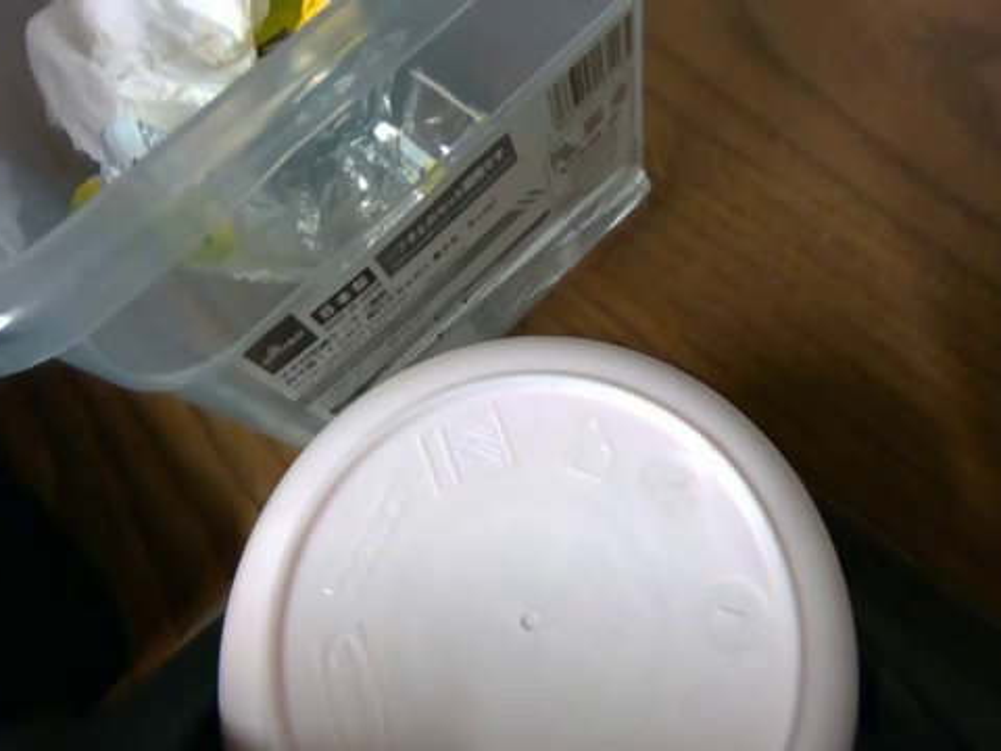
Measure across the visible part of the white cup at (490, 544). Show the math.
True size ~ 5.9 cm
Edges: (249, 544), (831, 544)
Size in the image = 831 - 249 = 582 px
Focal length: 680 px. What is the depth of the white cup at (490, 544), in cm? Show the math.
Distance from the camera = focal length * true size / size in the image = 680 * 5.9 / 582 = 6.9 cm
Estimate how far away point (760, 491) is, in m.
0.067
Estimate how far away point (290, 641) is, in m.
0.065
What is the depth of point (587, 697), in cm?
6.3
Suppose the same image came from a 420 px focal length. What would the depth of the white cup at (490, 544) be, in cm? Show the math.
Distance from the camera = focal length * true size / size in the image = 420 * 5.9 / 582 = 4.3 cm
